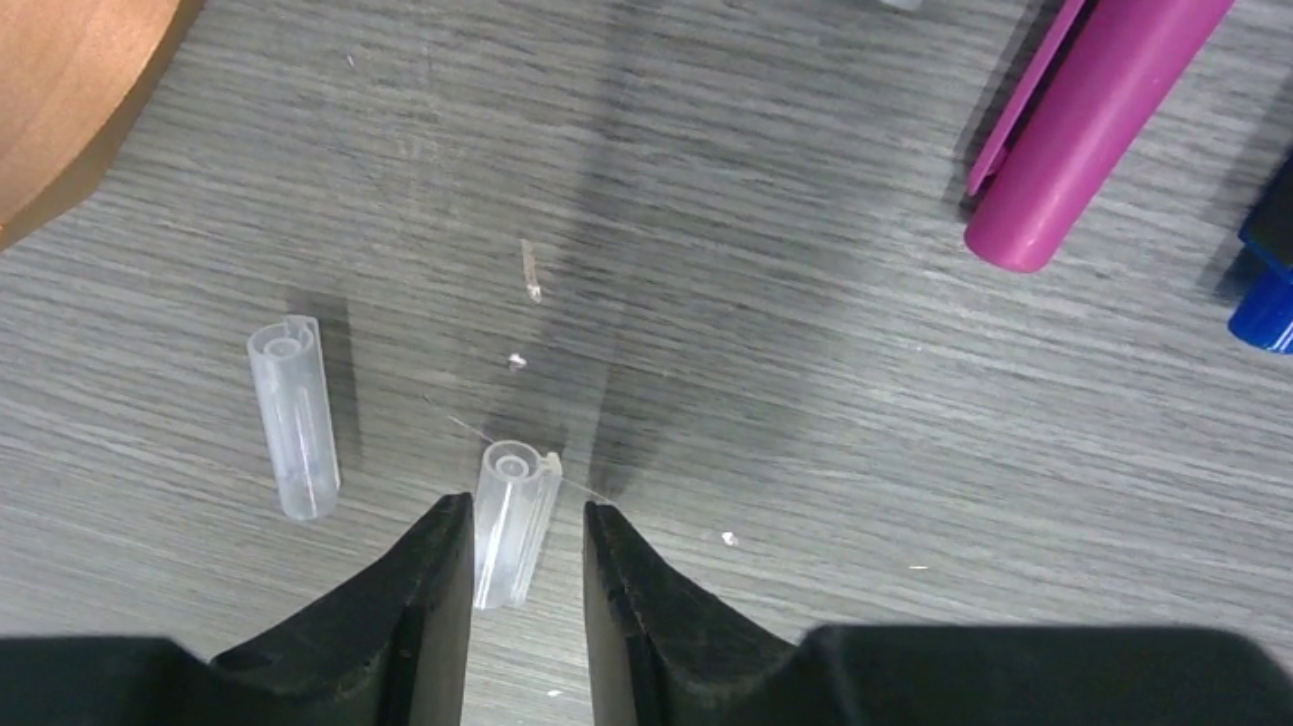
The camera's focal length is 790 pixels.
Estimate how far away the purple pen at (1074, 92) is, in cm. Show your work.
Real size ≈ 1.4 cm
Edges: (1032, 62), (1133, 135)
Size in pixels = √((1133 - 1032)² + (135 - 62)²) = 125 px
Distance = focal length · real size / size in pixels = 790 · 1.4 / 125 = 8.8 cm
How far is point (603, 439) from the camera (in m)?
0.14
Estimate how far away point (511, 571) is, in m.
0.16
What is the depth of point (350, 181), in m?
0.12
